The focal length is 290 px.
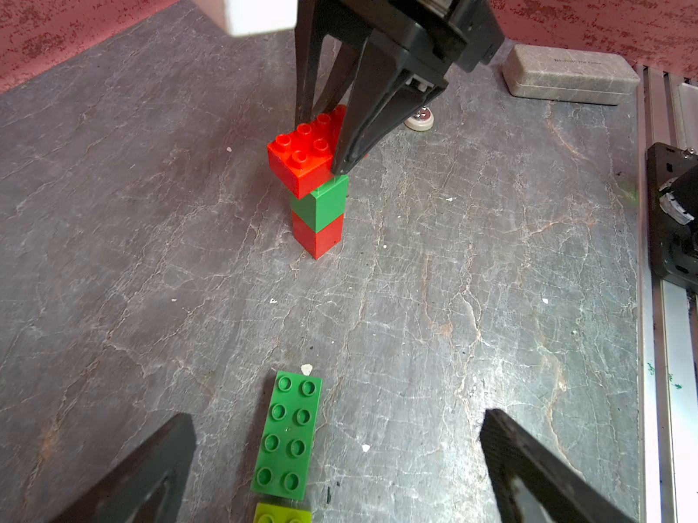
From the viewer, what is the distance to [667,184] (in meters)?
0.334

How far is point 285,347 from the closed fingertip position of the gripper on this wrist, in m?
0.139

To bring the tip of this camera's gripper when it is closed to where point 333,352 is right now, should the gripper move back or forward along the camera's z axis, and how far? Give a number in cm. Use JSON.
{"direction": "forward", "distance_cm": 13.3}

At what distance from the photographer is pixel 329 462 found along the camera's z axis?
194 millimetres

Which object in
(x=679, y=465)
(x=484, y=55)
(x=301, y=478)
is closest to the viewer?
(x=484, y=55)

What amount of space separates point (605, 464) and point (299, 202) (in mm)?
277

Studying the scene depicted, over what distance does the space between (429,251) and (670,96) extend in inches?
19.52

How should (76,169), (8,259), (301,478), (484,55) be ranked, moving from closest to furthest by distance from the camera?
(484,55), (301,478), (8,259), (76,169)

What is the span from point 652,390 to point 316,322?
10.57 inches

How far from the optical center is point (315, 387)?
7.62 inches

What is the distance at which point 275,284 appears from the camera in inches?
9.84

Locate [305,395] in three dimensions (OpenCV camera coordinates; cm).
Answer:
(-2.9, 8.2, 19.1)

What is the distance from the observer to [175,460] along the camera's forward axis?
8.3cm

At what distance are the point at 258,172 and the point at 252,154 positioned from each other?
2.8 cm

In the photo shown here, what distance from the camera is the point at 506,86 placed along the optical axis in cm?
43.5

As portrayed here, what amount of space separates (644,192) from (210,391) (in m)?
0.490

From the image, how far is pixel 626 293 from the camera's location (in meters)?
0.281

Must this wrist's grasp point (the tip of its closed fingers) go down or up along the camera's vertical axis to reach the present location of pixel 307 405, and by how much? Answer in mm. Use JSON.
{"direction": "down", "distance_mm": 38}

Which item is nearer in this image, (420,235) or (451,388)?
(451,388)

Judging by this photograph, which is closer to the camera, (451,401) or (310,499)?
(310,499)

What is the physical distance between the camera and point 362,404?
21.3 cm

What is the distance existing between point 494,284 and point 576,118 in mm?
301

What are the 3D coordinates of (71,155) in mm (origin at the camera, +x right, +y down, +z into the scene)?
(-293, -105, 297)

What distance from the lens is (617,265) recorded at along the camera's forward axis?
0.296 meters

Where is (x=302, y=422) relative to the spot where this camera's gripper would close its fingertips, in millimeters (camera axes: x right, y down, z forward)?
(-26, 45, 88)

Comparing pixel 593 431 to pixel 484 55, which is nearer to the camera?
pixel 484 55

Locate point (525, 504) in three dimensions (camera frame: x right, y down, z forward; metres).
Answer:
(0.048, 0.062, 0.082)
